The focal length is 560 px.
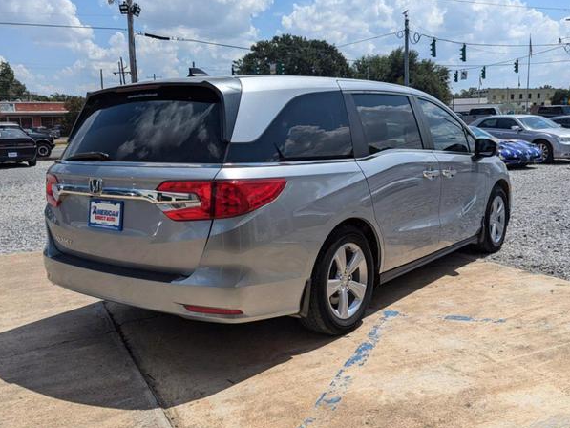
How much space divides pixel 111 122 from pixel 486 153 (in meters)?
3.82

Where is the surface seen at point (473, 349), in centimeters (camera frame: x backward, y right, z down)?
(-377, 126, 91)

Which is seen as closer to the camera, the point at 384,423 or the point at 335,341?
the point at 384,423

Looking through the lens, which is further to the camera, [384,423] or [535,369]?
[535,369]

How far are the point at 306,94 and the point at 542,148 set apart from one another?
53.0 feet

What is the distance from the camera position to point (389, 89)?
4.78 meters

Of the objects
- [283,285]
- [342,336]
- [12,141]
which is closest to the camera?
[283,285]

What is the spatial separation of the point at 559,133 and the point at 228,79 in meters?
16.9

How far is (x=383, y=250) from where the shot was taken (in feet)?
14.1

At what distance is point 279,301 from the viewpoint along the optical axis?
136 inches

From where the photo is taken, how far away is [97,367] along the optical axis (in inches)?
145

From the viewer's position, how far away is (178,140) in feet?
11.1

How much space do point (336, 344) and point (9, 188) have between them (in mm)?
12901

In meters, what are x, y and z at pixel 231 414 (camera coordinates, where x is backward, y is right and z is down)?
(-3.04, -0.29, 1.09)

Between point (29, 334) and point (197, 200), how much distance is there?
211 centimetres

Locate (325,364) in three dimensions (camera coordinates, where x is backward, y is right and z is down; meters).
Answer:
(-3.61, 0.26, 0.97)

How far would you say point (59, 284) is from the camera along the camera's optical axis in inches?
154

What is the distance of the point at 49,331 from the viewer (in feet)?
14.3

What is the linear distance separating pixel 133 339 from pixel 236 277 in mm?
1384

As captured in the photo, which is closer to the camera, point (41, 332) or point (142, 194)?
point (142, 194)

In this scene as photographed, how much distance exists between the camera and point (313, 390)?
10.8 ft

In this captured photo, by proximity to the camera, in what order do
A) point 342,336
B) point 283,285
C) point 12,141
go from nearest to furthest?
point 283,285 → point 342,336 → point 12,141

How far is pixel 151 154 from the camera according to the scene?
135 inches
